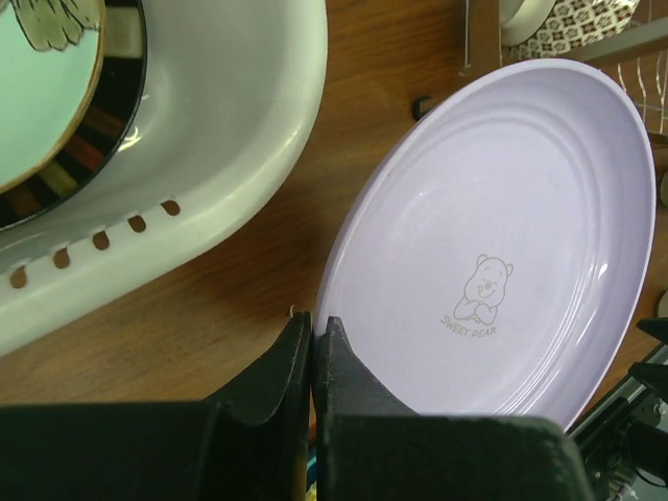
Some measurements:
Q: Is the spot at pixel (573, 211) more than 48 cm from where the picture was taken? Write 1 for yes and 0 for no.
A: 0
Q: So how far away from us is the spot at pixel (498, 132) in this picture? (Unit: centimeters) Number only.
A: 15.9
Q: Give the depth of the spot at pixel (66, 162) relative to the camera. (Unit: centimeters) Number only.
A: 21.4
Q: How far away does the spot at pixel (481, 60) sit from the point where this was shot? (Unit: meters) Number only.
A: 0.304
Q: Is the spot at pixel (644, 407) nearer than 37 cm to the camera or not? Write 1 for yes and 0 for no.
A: 0
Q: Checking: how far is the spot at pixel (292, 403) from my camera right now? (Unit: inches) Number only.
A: 3.0
